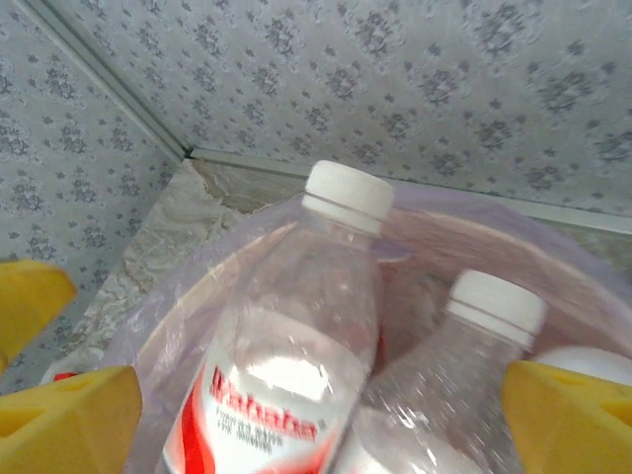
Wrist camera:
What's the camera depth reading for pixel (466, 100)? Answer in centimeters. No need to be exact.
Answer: Around 40 cm
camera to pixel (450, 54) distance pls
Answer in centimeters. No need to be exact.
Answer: Around 36 cm
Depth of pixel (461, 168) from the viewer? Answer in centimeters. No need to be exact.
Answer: Around 50 cm
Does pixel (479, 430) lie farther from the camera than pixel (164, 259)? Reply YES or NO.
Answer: NO
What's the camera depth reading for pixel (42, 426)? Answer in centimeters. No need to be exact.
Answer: Around 6 cm
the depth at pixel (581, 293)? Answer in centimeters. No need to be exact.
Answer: Around 14 cm
